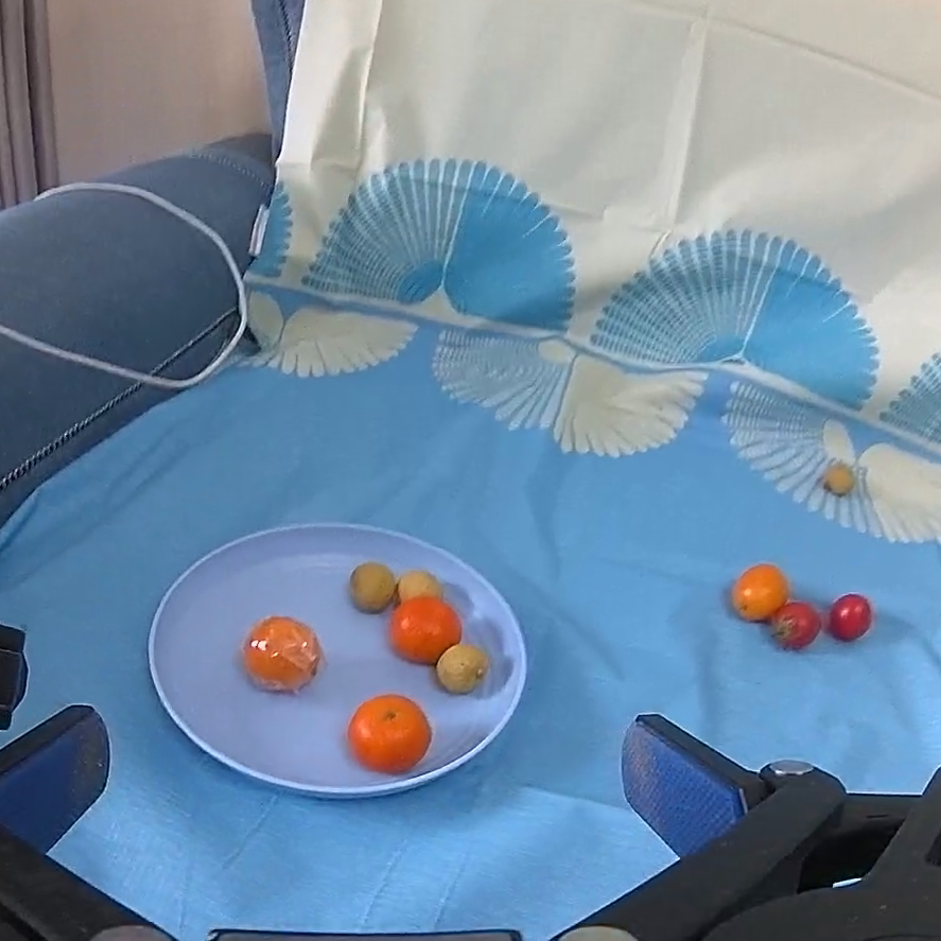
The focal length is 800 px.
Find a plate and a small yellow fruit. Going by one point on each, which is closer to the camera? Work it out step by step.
Plate: at (282, 739), depth ≈ 37.6 cm
Small yellow fruit: at (371, 581), depth ≈ 45.2 cm
Compare the depths: 37.6 < 45.2
Closer: plate
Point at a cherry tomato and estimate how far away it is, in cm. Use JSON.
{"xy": [849, 621], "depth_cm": 44.1}
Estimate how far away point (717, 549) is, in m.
0.52
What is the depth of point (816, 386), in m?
0.61
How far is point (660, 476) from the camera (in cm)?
58.8
